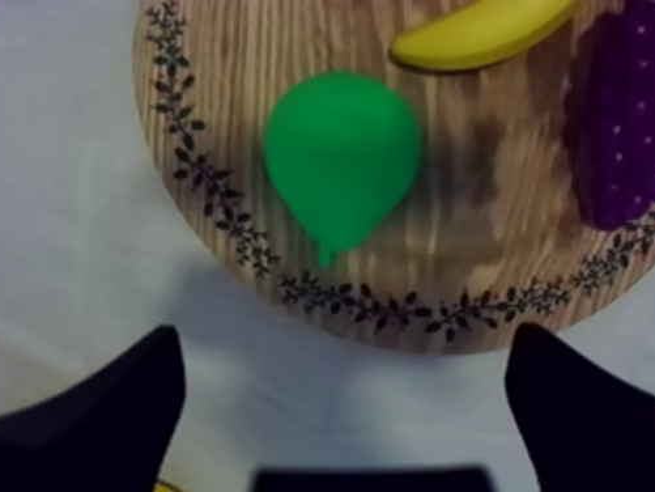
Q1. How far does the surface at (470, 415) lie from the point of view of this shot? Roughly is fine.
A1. Approximately 30 cm

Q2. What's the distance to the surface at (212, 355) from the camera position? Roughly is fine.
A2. Approximately 31 cm

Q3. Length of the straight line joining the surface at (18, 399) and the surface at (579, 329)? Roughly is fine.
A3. Approximately 43 cm

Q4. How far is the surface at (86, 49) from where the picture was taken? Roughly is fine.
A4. Approximately 26 cm

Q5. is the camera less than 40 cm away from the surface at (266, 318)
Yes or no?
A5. Yes

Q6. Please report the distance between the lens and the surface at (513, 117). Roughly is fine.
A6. Approximately 25 cm

